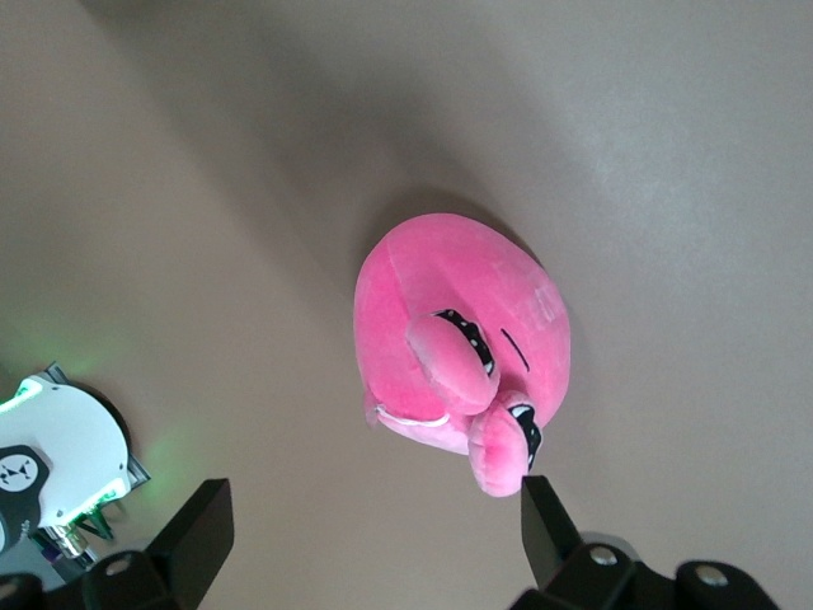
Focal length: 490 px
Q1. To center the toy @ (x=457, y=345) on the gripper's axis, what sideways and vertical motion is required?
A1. You'd go 36 mm to the right and 30 mm up.

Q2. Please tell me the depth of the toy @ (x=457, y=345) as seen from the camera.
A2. The camera is 251 mm from the toy @ (x=457, y=345).

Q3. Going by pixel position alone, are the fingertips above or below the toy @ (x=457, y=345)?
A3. The fingertips appear below the toy @ (x=457, y=345) in the photo.

